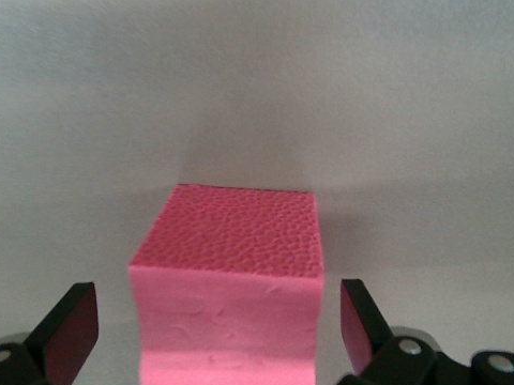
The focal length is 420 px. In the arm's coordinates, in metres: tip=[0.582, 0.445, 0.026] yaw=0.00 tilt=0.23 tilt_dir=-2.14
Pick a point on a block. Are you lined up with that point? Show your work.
Block: pixel (226, 268)
Spot straight below the gripper: (219, 288)
Error right in the image ≈ 0.009 m
Error up in the image ≈ 0.031 m
Image right, in the arm's axes = (cos(yaw), sin(yaw)) = (cos(0.00), sin(0.00)) = (1.000, 0.000)
Image up, in the arm's axes = (-sin(yaw), cos(yaw)) = (0.000, 1.000)
Move = error right × image right + error up × image up = 0.009 × (1.000, 0.000) + 0.031 × (0.000, 1.000) = (0.009, 0.031) m
Target = tip + move = (0.582, 0.445) + (0.009, 0.031) = (0.591, 0.476) m
Length of the move = √(0.009² + 0.031²) = 0.032 m
Lined up (within 0.02 m)? 0.032 ≥ 0.02, so no
